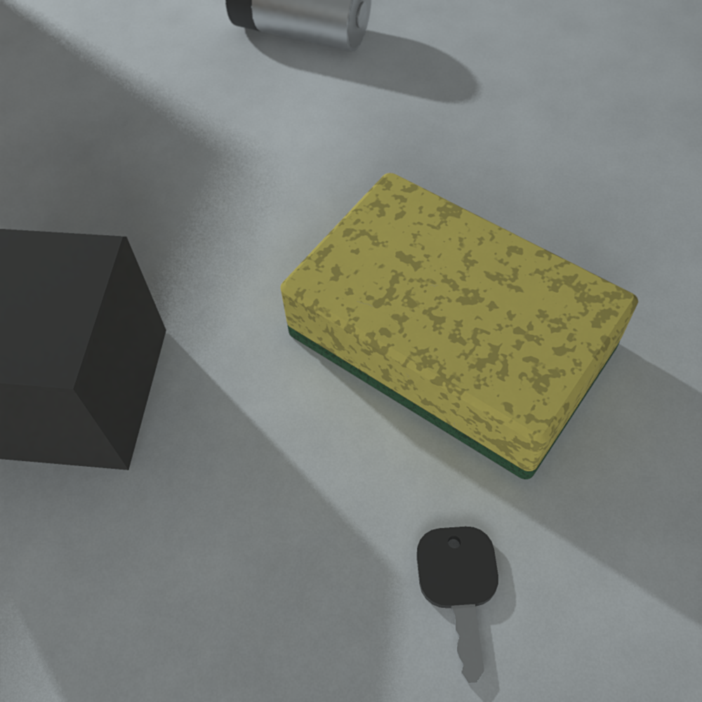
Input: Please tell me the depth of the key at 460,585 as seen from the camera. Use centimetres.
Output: 24.4 centimeters
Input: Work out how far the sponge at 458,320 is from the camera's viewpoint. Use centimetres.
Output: 26.2 centimeters
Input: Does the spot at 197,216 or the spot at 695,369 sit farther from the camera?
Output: the spot at 197,216
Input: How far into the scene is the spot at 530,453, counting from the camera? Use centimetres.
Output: 24.7 centimeters
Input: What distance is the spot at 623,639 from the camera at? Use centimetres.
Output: 23.7 centimeters
